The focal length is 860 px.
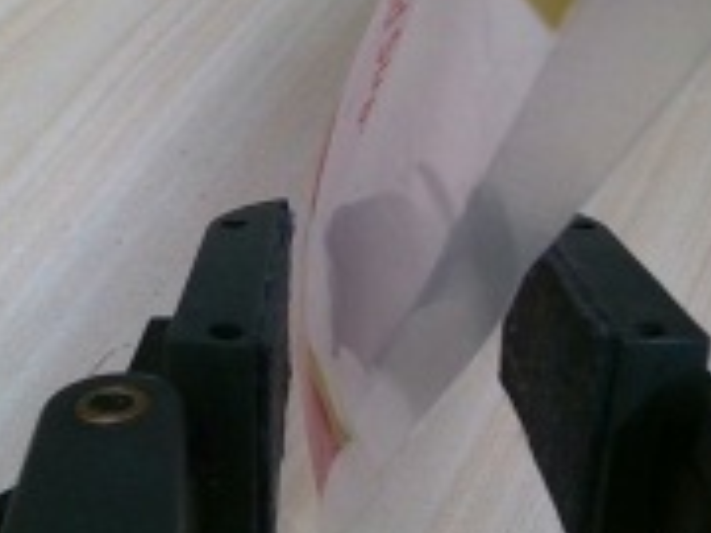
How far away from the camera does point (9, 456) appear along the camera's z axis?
163mm

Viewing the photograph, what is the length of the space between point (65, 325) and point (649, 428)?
129 millimetres

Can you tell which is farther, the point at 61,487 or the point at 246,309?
the point at 246,309

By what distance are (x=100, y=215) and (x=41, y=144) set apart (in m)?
0.024

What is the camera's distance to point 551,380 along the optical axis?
9.5 centimetres

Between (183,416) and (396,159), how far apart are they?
0.108 ft

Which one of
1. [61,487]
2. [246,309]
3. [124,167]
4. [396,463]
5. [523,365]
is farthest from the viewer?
[124,167]

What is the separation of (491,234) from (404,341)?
0.66 inches

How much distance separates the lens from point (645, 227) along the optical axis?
20.8 cm

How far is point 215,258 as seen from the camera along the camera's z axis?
3.82 inches

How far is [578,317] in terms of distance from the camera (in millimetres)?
86

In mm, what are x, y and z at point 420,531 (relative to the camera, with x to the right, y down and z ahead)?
(13, 51, 166)

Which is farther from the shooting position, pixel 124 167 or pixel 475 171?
pixel 124 167

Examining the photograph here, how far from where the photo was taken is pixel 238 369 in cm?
8.0

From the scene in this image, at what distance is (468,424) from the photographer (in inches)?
7.02

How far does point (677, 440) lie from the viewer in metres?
0.082

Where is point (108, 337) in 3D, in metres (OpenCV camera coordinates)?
(-0.051, 0.015, 0.177)

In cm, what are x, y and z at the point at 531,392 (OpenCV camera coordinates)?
(2.1, 1.5, 10.1)

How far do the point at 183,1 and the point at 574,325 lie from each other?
0.169 meters

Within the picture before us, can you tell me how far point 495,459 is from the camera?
0.175 metres

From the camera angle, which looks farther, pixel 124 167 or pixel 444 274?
pixel 124 167

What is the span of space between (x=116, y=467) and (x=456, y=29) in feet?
0.154

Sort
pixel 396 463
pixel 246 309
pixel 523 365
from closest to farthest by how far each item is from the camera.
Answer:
pixel 246 309
pixel 523 365
pixel 396 463
